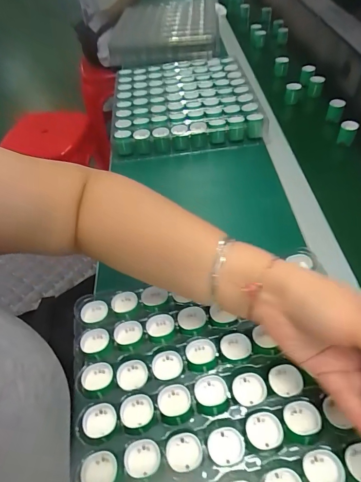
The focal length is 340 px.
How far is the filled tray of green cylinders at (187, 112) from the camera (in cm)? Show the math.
Endpoints: (111, 133), (263, 114)
Physical span ≈ 33.0 cm
Span in pixels = √((263 − 111)² + (133 − 114)²) = 153 px
Distance from the camera = focal length × physical span / span in pixels = 340 × 33.0 / 153 = 73.3 cm
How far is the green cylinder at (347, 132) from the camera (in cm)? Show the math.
Endpoints: (352, 120), (345, 146)
Physical span ≈ 4.9 cm
Span in pixels = √((352 − 345)² + (146 − 120)²) = 27 px
Distance from the camera = focal length × physical span / span in pixels = 340 × 4.9 / 27 = 61.7 cm
